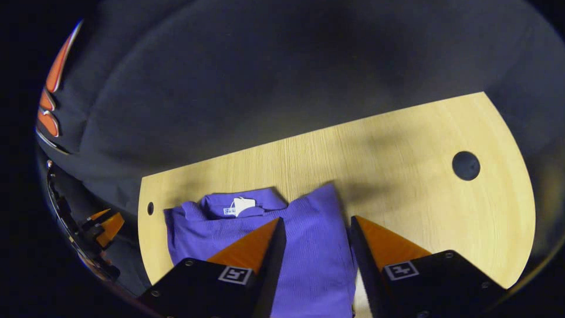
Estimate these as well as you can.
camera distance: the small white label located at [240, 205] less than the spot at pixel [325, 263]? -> no
